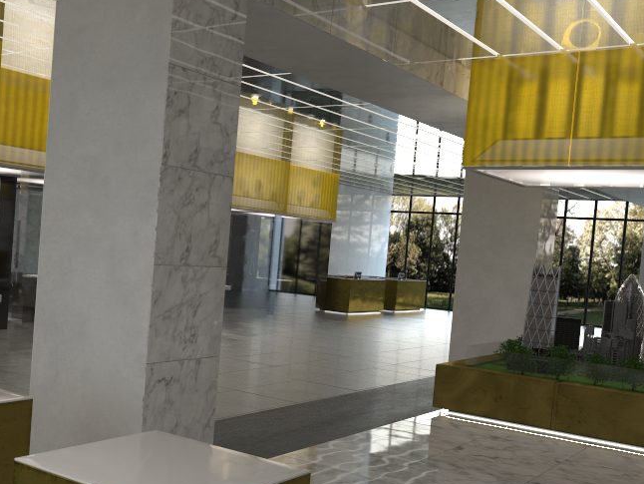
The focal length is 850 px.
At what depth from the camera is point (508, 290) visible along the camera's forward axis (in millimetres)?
21036

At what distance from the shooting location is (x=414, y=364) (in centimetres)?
2253

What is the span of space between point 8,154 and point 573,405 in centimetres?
1090

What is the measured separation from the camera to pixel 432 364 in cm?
2295

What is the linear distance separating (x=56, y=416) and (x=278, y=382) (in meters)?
8.43

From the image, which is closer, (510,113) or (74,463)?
(74,463)

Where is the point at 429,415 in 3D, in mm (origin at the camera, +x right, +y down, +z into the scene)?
(1685, 2915, 15449)

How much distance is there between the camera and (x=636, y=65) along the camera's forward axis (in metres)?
14.5

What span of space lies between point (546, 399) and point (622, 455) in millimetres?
1365

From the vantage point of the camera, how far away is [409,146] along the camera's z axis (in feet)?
90.1

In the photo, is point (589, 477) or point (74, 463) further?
point (589, 477)

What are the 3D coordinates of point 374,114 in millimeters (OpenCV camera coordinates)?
(1126, -2983, 21467)

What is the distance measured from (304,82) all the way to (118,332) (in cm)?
1003

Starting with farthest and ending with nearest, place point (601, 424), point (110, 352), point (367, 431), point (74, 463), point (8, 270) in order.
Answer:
point (8, 270) > point (601, 424) > point (367, 431) > point (110, 352) > point (74, 463)

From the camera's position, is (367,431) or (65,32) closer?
(65,32)

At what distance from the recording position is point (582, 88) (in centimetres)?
1474

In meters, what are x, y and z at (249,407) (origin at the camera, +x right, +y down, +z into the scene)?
(-1.14, 2.68, 14.07)

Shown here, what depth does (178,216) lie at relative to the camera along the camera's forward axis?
8.76 metres

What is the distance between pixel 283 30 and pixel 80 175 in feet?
12.0

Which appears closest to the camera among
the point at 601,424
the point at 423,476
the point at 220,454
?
the point at 220,454

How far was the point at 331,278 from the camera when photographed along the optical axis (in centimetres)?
3893

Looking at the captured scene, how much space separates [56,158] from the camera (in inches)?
357

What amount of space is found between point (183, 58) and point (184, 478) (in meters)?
4.81
